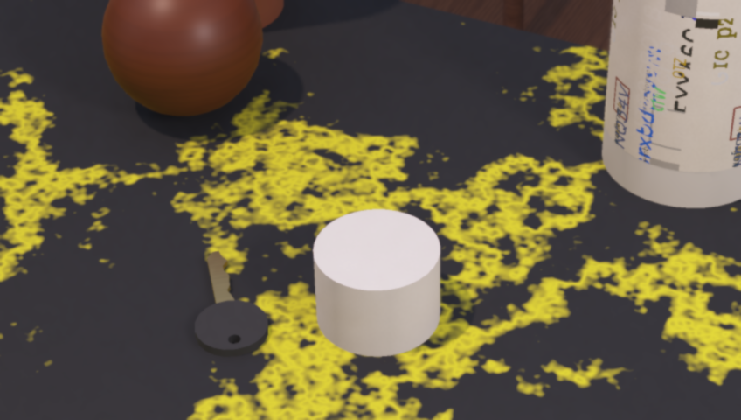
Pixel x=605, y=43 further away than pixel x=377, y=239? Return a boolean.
True
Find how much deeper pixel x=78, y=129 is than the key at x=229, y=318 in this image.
8.5cm farther.
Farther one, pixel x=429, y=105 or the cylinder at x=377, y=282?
Pixel x=429, y=105 is further.
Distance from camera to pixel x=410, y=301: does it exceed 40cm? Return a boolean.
True
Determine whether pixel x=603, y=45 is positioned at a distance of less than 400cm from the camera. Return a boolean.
True
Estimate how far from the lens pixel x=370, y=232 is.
53.1cm from the camera.
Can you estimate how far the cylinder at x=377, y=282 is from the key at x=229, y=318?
Roughly 5.3cm.
